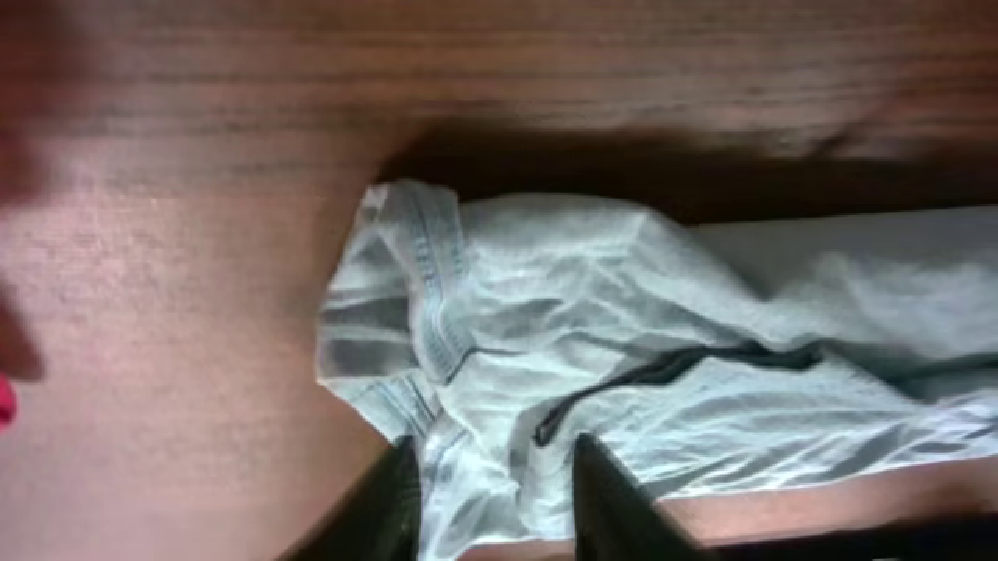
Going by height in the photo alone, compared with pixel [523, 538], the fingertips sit higher.
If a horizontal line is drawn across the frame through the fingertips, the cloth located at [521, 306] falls above it.
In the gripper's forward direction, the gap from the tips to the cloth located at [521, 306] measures 4.9 centimeters.
